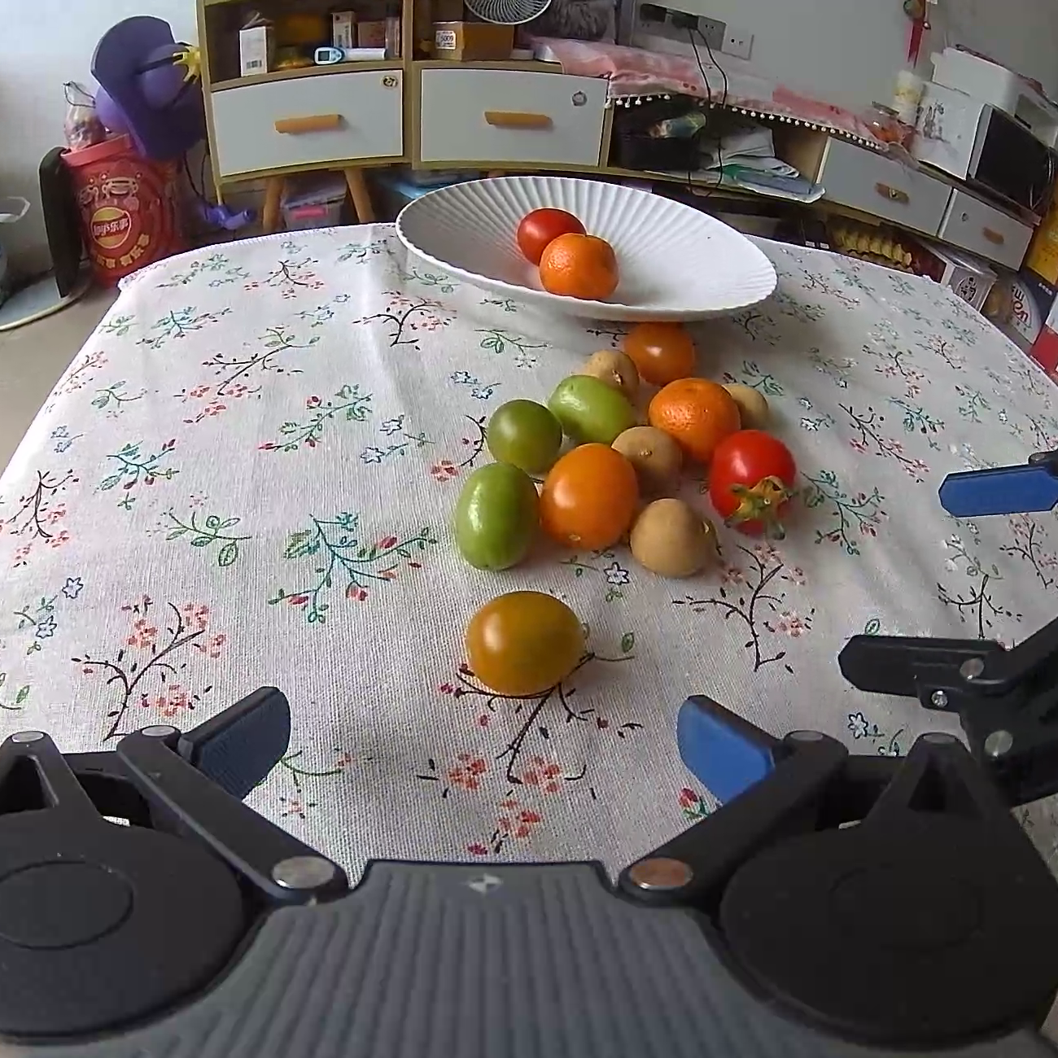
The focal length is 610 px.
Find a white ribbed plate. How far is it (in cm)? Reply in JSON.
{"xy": [698, 269], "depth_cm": 29.7}
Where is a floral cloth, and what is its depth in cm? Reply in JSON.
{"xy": [259, 456], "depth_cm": 21.6}
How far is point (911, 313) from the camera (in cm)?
36.4
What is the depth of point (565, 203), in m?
0.34
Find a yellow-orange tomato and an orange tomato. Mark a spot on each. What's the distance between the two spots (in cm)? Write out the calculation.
Yellow-orange tomato: at (523, 644), depth ≈ 14.7 cm
Orange tomato: at (588, 497), depth ≈ 18.0 cm
Gap in the image plane ≈ 4.5 cm
Depth gap = 18.0 − 14.7 = 3.3 cm
Straight-line distance = √(gap in the image plane² + depth gap²) = √(4.5² + 3.3²) = 5.6 cm
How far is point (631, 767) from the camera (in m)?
0.15
